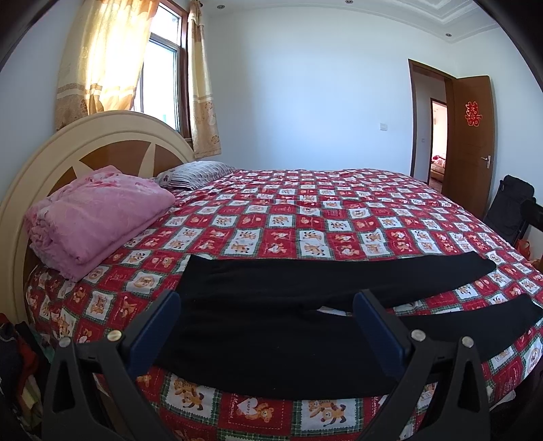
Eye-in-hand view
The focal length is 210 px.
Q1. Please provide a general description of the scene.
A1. A large bed with a curved headboard is covered with a red, white and green patterned spread, on which a dark long-sleeved garment is laid out. A pink bundle of bedding and a striped pillow rest near the headboard. Beyond the bed are pale walls, a curtained window and an open brown door with a red decoration.

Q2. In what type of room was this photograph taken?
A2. A bedroom.

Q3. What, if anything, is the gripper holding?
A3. The grippers do not appear to be holding anything.

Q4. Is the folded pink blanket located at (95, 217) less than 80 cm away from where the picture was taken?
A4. yes

